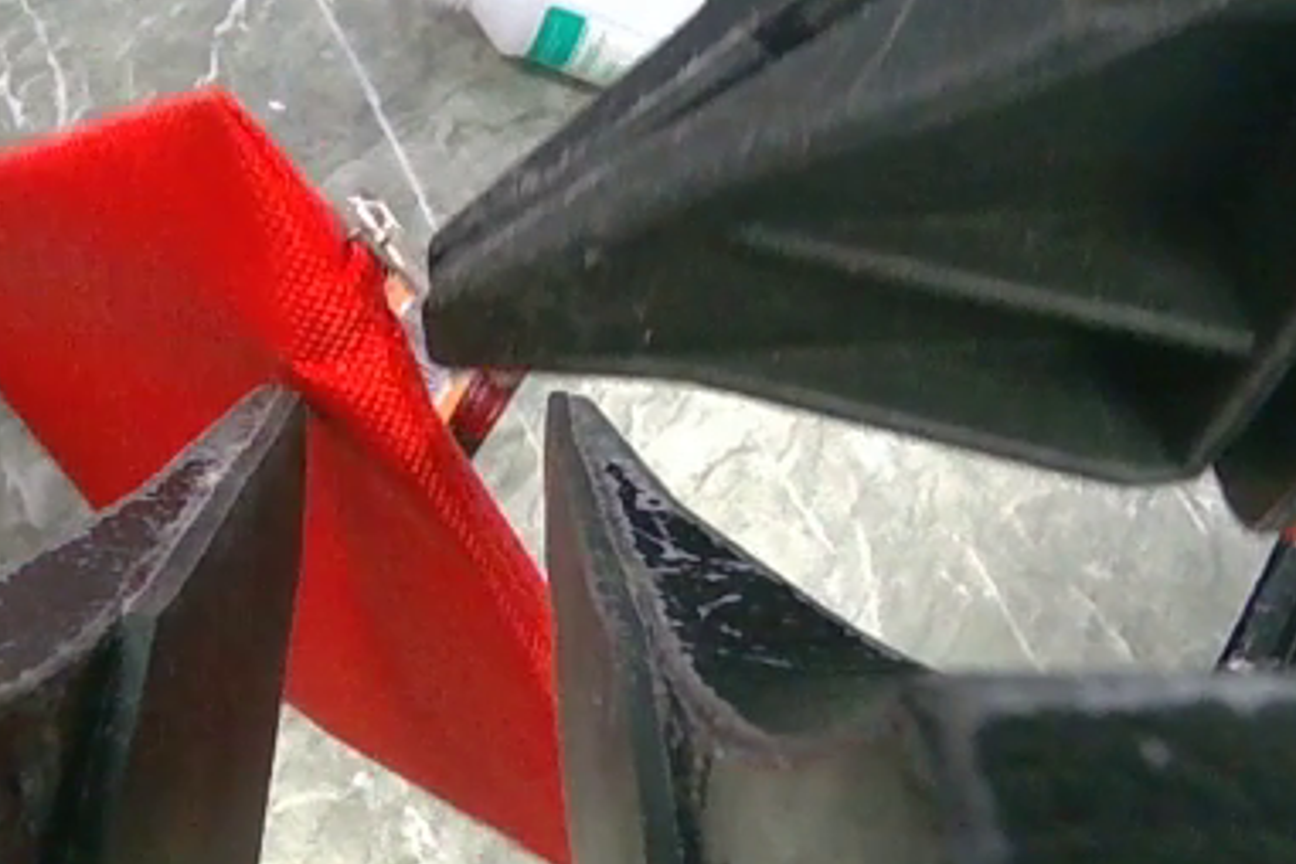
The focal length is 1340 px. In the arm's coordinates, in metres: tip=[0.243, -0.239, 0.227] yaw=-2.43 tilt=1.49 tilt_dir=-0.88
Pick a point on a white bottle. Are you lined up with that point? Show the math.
White bottle: pixel (556, 1)
Spot straight below the gripper: (490, 431)
Error right in the picture ~ 0.073 m
Error up in the picture ~ 0.267 m
Picture right, in the arm's axes = (cos(yaw), sin(yaw)) = (cos(-2.43), sin(-2.43)) = (-0.757, -0.653)
Picture up, in the arm's axes = (-sin(yaw), cos(yaw)) = (0.653, -0.757)
Move = error right * picture right + error up * picture up = 0.073 * (-0.757, -0.653) + 0.267 * (0.653, -0.757) = (0.119, -0.250) m
Target = tip + move = (0.243, -0.239) + (0.119, -0.250) = (0.362, -0.489) m
Length of the move = sqrt(0.119**2 + (-0.250)**2) = 0.277 m
Lined up (within 0.02 m)? 0.277 >= 0.02, so no
